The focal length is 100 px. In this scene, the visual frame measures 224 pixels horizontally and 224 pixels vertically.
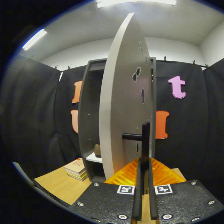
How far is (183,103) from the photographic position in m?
0.72

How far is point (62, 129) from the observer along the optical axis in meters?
1.12

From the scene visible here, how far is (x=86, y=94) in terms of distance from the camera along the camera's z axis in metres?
0.56

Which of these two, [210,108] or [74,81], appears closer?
[210,108]

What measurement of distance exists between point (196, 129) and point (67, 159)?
1.50 meters

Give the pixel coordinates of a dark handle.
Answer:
[145,139]

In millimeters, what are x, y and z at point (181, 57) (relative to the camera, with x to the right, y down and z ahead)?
(855, -889, 959)

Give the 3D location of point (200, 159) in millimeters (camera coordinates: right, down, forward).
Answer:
(794, 537, 583)

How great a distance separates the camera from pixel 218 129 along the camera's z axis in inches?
19.35

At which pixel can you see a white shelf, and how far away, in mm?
[94,158], 503 mm

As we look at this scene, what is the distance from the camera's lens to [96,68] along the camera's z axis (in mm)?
528

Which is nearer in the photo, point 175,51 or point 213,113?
point 213,113

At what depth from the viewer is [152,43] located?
110.8cm

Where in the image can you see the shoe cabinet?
[88,117]

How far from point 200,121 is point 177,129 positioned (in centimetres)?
23.8

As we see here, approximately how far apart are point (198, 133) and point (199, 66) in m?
0.82

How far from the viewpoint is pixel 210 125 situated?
596 millimetres

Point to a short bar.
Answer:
(132,136)

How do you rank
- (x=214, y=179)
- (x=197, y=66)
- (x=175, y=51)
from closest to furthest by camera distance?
(x=214, y=179) < (x=197, y=66) < (x=175, y=51)

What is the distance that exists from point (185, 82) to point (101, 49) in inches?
49.65

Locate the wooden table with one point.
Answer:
[58,186]

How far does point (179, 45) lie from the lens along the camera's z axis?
0.98m
